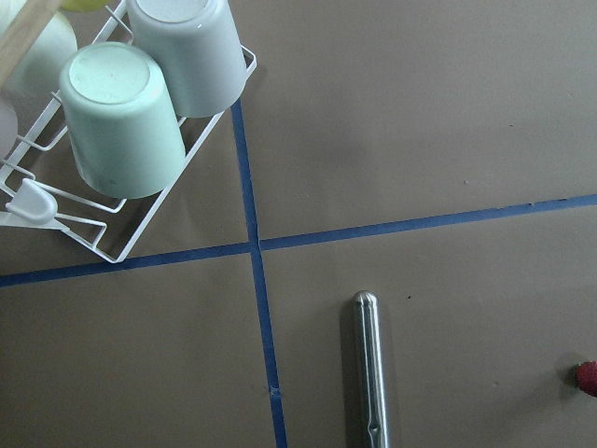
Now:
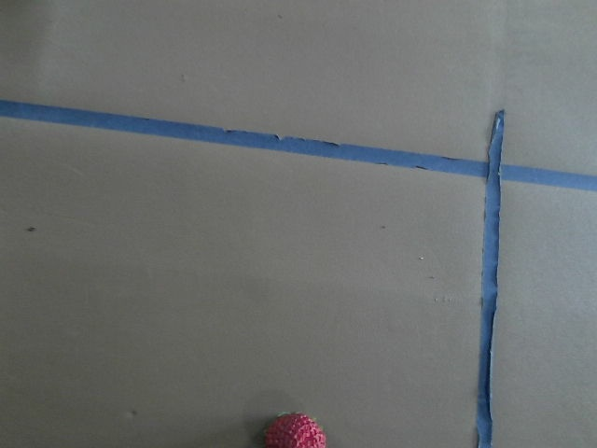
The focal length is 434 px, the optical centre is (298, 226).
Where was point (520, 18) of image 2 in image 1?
out of view
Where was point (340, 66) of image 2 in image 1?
[555, 148]
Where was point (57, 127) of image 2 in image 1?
[403, 233]
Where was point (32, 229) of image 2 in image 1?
[409, 297]
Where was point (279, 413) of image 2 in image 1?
[574, 364]
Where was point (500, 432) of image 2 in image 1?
out of view
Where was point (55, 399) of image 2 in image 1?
[452, 387]
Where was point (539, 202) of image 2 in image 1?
out of view
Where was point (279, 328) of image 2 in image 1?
[561, 317]
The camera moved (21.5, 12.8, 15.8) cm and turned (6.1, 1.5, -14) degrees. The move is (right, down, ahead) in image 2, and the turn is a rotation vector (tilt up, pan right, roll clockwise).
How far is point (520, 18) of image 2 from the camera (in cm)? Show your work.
Same point in image 1: out of view, so can't triangulate
Depth by eye ≈ 28.2 cm
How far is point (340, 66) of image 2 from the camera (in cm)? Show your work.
Same point in image 1: (555, 148)
Lens distortion: small
With the camera's turn undone = (555, 148) rotated by (-6.1, -1.5, 14) degrees = (544, 257)
Shift in x = 544 − 340 = 204 px
Pixels from centre = 544 − 298 = 246 px
Depth = (focal length × move right − pixels from centre × move ahead) ÷ shift = (434 × 21.5 − 246 × 15.8) ÷ 204 = (9331 − 3886.8) ÷ 204 = 5444.2 ÷ 204 = 26.7 cm
